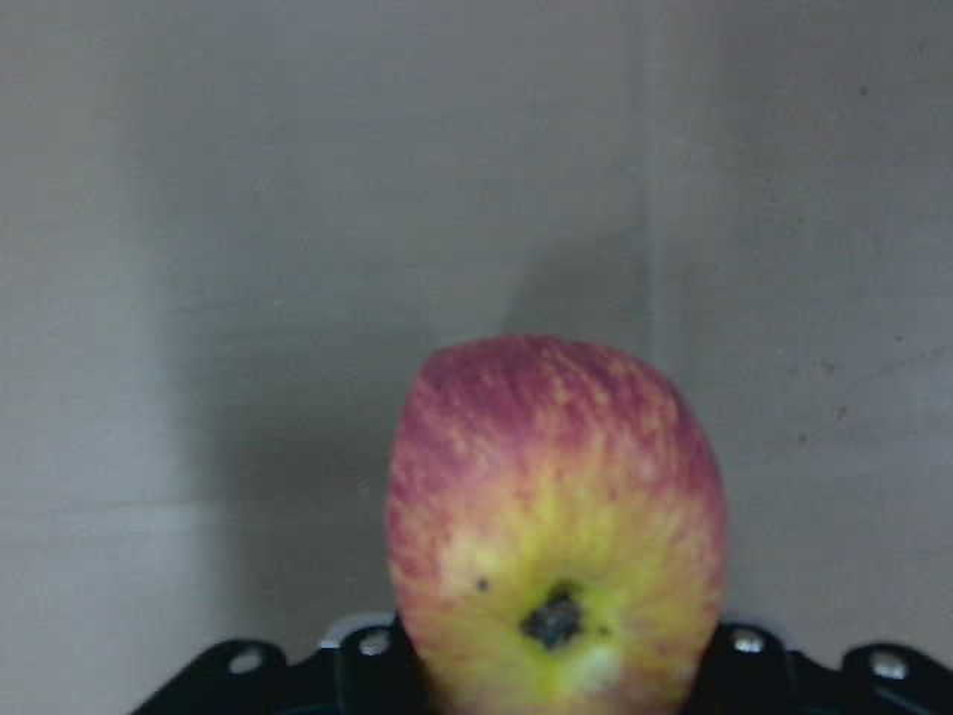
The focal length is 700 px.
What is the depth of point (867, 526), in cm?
21.3
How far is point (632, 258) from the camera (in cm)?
19.8
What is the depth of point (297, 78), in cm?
19.0
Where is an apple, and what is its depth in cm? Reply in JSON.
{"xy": [557, 542], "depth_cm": 10.3}
